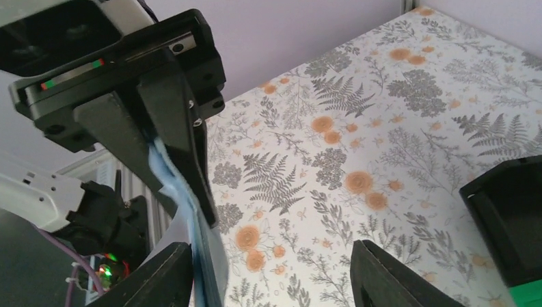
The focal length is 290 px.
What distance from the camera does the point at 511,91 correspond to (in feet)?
1.575

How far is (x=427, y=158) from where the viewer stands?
452mm

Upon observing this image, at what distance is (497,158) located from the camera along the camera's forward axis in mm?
419

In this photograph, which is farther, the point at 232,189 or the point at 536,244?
the point at 232,189

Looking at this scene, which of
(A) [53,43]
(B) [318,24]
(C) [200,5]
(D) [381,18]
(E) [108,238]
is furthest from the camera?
(D) [381,18]

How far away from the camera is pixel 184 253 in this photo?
0.088m

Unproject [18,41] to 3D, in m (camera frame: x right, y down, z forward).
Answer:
(-0.080, -0.036, 0.092)

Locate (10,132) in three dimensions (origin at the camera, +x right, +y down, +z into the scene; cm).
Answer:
(-56.1, -4.4, 62.2)

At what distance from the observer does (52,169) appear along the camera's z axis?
716 millimetres

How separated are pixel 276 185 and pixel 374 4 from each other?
0.515 metres

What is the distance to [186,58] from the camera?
0.166 meters

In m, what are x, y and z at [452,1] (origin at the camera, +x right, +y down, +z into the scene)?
(0.388, -0.325, 0.620)

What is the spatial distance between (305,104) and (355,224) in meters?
0.281

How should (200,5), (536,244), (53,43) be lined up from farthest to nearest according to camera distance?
(200,5) > (536,244) > (53,43)

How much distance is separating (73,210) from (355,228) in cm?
38.8

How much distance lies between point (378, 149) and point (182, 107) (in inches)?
16.34

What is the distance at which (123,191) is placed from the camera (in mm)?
611

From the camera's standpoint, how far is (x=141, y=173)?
135mm

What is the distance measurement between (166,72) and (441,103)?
1.667 ft

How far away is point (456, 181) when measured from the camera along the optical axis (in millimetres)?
417

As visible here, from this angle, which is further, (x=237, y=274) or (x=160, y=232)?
(x=160, y=232)

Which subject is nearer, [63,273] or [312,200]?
[312,200]

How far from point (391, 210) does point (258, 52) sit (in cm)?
46.2
